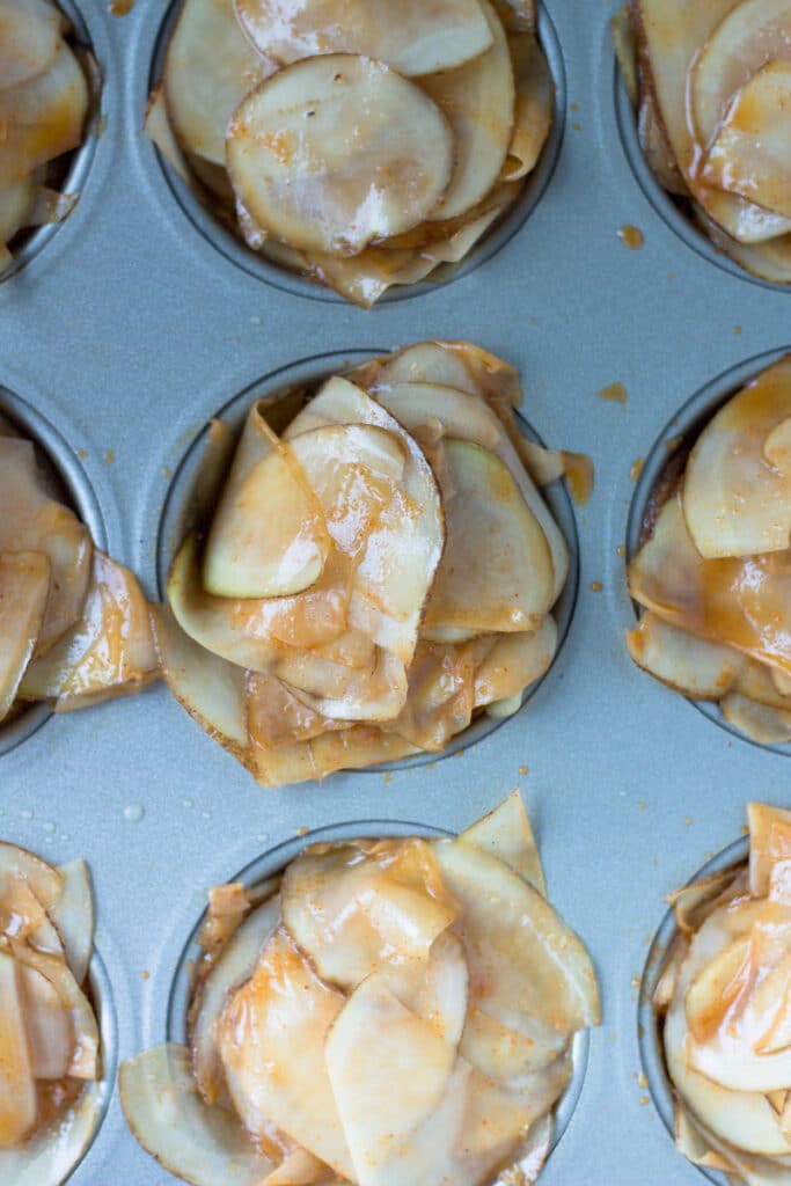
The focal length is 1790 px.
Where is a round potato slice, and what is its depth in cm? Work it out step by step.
Position in the image: (338, 153)
Edge pixels: (227, 153), (452, 153)
Span in pixels = 452 - 227 = 225 px
True span ≈ 3.6 cm
Depth = focal length * true span / span in pixels = 1790 * 3.6 / 225 = 28.6 cm
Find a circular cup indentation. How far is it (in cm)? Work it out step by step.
Position in the image: (313, 375)
Edge pixels: (203, 429), (558, 652)
Span in pixels = sqrt((558 - 203)^2 + (652 - 429)^2) = 419 px
True span ≈ 7.1 cm
Depth = focal length * true span / span in pixels = 1790 * 7.1 / 419 = 30.3 cm
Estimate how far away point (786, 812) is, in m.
0.309
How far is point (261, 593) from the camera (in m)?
0.287
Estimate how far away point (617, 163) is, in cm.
30.5
